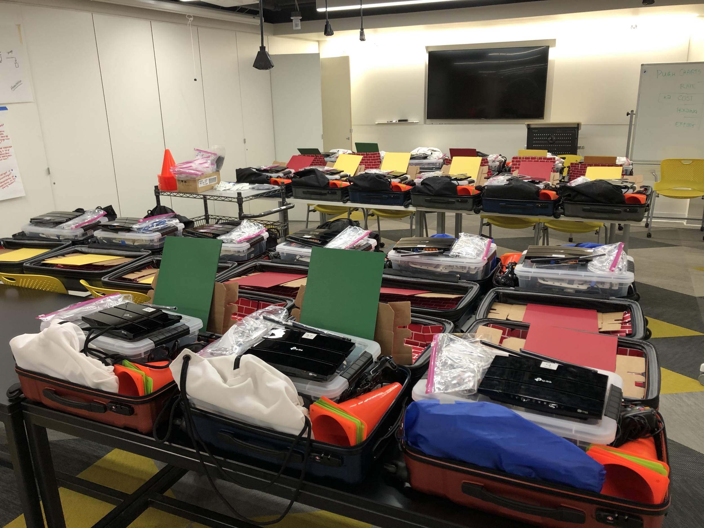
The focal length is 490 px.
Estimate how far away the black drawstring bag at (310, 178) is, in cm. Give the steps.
Edges: (292, 178), (329, 180)
True size ≈ 29.5 cm
Size in pixels = √((329 - 292)² + (180 - 178)²) = 37 px
Depth = focal length · true size / size in pixels = 490 · 29.5 / 37 = 390.7 cm
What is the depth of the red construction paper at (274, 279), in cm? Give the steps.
Edges: (238, 282), (306, 275)
True size ≈ 29.2 cm
Size in pixels = √((306 - 238)² + (282 - 275)²) = 68 px
Depth = focal length · true size / size in pixels = 490 · 29.2 / 68 = 210.4 cm
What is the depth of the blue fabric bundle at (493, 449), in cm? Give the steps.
Edges: (403, 421), (604, 467)
True size ≈ 34.7 cm
Size in pixels = √((604 - 403)² + (467 - 421)²) = 206 px
Depth = focal length · true size / size in pixels = 490 · 34.7 / 206 = 82.5 cm
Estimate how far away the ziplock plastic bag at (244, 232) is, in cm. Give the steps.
Edges: (223, 242), (260, 223)
True size ≈ 21.1 cm
Size in pixels = √((260 - 223)² + (242 - 223)²) = 42 px
Depth = focal length · true size / size in pixels = 490 · 21.1 / 42 = 246.2 cm
